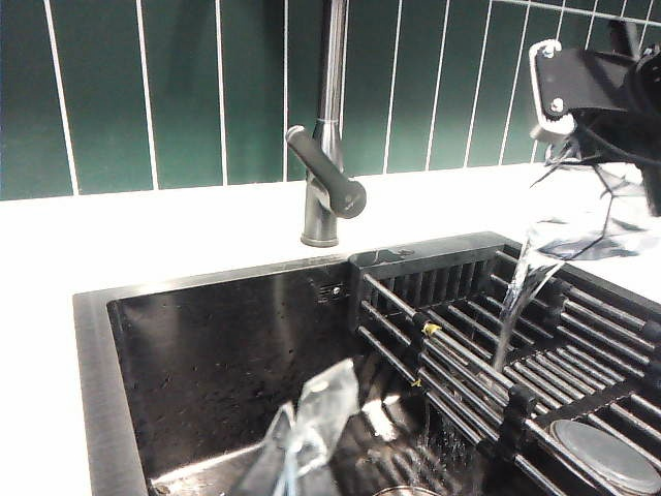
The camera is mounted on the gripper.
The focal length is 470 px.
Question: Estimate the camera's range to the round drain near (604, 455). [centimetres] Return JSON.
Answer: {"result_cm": 33.2}

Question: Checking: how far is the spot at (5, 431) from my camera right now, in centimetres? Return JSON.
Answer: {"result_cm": 25.8}

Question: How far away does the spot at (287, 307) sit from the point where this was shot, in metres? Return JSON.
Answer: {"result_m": 0.484}

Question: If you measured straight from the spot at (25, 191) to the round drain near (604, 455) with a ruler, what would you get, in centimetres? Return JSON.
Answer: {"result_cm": 55.5}

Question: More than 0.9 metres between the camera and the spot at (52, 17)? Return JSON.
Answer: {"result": false}

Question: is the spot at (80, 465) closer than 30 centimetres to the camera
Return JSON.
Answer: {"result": true}

